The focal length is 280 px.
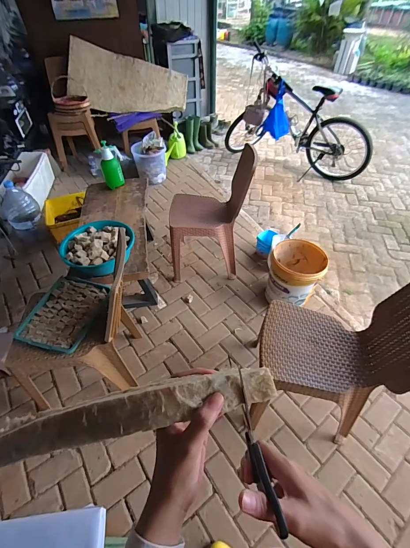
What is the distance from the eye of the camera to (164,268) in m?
2.04

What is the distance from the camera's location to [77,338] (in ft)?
3.71

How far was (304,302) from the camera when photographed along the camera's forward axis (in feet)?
5.40

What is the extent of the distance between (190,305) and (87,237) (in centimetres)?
73.6

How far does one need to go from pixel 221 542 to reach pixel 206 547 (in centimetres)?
5.6

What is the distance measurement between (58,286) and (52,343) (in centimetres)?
30.1

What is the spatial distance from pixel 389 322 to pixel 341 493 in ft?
2.36

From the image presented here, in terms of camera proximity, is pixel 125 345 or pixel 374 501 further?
pixel 125 345

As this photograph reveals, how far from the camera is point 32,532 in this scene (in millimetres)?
475

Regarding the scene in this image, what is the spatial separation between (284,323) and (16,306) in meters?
1.75

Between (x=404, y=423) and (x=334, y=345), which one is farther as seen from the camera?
(x=404, y=423)

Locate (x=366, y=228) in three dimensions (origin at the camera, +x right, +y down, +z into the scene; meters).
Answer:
(1.355, -0.379, 2.316)

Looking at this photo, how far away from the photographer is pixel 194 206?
1.82 metres

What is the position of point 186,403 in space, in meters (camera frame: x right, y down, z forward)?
(-0.018, 0.130, 0.278)

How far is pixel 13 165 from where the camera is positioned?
226.0 centimetres

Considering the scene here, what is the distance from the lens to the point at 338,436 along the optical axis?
4.054 feet

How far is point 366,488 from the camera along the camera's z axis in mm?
1113

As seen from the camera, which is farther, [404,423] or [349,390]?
[404,423]

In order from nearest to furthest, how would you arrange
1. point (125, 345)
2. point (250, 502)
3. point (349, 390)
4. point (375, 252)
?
point (250, 502) < point (349, 390) < point (125, 345) < point (375, 252)

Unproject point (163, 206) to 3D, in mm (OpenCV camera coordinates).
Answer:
(-390, -636, 2610)

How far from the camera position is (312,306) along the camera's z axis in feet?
5.72

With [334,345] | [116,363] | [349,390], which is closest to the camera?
[349,390]

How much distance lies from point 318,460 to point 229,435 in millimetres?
388
